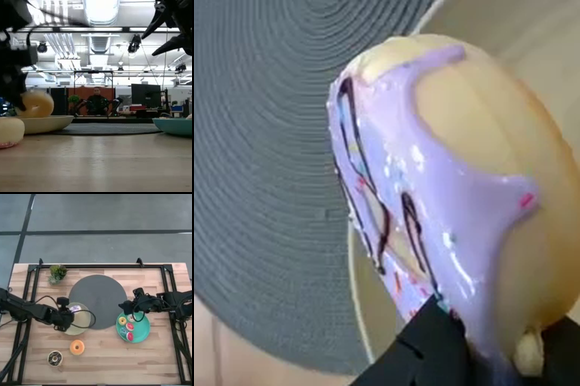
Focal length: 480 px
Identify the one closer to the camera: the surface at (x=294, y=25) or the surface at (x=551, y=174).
the surface at (x=551, y=174)
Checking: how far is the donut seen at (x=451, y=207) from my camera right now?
7.6cm
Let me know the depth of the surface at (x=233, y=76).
28.2cm
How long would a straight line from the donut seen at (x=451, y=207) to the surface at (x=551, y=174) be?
1.8cm
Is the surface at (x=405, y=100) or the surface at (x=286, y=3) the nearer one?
the surface at (x=405, y=100)
